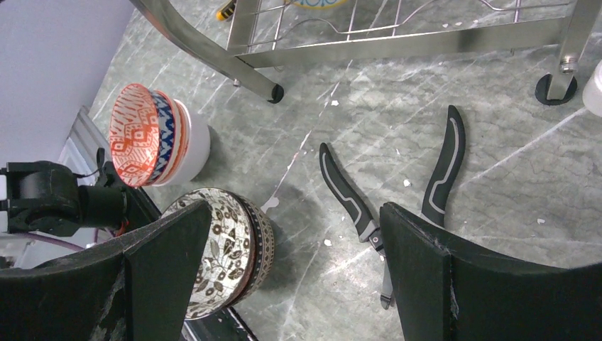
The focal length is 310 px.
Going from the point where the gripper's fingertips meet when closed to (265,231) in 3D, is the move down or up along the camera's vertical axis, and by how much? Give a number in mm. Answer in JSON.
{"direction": "down", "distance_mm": 40}

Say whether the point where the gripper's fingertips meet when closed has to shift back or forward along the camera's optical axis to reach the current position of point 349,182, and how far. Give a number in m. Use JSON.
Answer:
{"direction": "forward", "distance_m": 0.150}

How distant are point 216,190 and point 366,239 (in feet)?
0.485

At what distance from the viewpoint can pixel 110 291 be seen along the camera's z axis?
0.074m

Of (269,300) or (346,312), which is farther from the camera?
(269,300)

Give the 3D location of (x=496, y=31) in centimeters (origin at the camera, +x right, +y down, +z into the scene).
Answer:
(12.8, -9.3, 20.6)

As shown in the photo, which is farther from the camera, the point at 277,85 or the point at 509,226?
the point at 277,85

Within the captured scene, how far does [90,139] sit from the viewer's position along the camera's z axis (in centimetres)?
60.0

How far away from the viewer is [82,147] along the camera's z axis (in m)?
0.611

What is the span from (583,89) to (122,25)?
0.718 m

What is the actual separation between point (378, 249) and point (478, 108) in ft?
0.469

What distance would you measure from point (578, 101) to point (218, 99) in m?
0.377

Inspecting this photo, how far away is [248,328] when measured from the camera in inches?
13.26

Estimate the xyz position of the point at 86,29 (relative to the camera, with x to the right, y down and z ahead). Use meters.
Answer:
(-0.414, -0.262, 0.573)

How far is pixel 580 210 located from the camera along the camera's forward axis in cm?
20.7

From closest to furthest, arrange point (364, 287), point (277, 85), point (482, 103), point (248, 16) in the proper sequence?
point (482, 103) < point (364, 287) < point (248, 16) < point (277, 85)

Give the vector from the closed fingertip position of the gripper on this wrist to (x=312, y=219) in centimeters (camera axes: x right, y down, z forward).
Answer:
(1.2, 3.3, 16.6)

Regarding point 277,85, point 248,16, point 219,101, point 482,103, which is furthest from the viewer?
point 219,101

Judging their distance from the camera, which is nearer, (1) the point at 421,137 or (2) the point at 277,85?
(1) the point at 421,137

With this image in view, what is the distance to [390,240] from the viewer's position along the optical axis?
0.130m

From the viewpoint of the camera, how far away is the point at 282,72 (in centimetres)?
36.7

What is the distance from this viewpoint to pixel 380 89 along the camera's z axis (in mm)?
298

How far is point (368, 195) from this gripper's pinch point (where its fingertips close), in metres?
0.152

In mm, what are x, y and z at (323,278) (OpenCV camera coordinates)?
(16, 106, 298)

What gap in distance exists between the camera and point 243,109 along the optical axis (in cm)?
39.3

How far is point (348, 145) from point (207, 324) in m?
0.270

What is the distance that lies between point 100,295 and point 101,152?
551 mm
